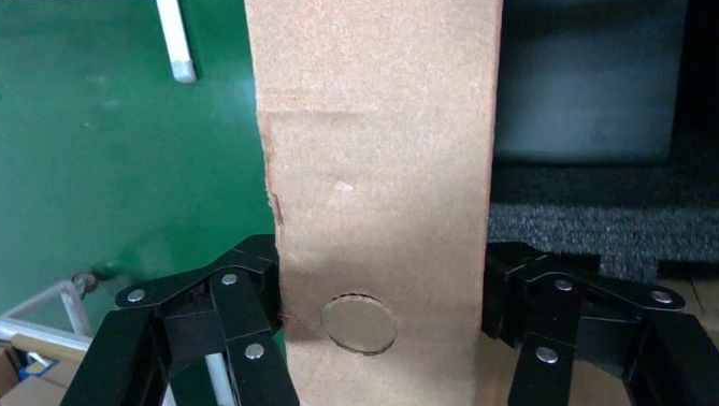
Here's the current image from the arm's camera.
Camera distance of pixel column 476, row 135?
11.0 centimeters.
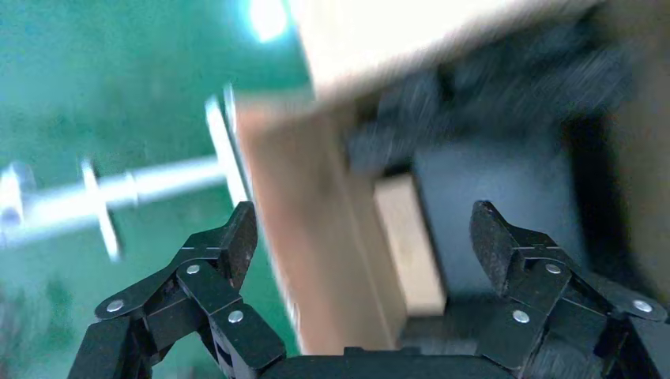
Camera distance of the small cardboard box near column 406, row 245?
43.3 centimeters.
